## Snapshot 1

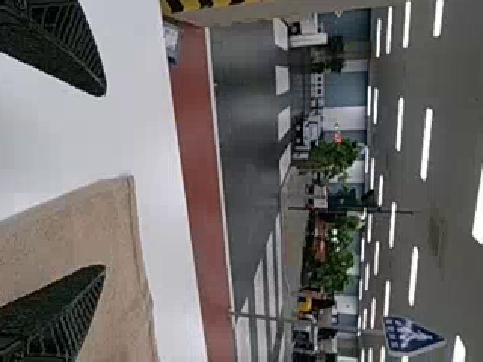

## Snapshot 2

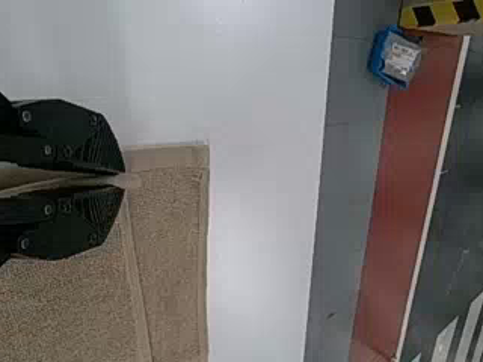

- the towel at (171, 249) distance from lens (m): 0.27
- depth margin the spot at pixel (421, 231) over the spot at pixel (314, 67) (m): 2.40
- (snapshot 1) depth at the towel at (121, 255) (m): 0.35
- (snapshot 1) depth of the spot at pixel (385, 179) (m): 9.81
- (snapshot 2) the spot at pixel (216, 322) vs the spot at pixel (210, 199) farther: spot at pixel (216, 322)
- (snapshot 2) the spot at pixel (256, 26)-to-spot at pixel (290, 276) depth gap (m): 0.11
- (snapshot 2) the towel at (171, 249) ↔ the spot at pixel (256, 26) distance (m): 0.19
